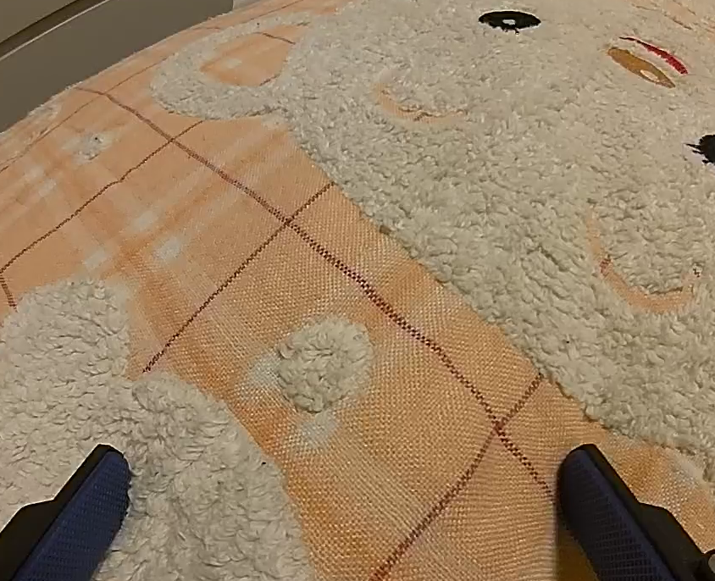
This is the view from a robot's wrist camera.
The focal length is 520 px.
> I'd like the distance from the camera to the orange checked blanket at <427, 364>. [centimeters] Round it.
11 cm from the camera.
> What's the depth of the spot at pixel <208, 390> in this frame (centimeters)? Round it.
Roughly 11 cm.
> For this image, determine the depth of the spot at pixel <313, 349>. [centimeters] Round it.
That's 11 cm.
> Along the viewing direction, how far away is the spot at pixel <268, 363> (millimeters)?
It's 111 mm away.
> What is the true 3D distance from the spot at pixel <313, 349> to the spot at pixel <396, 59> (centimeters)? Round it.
Somewhere around 14 cm.
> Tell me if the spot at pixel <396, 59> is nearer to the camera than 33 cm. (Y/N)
Y
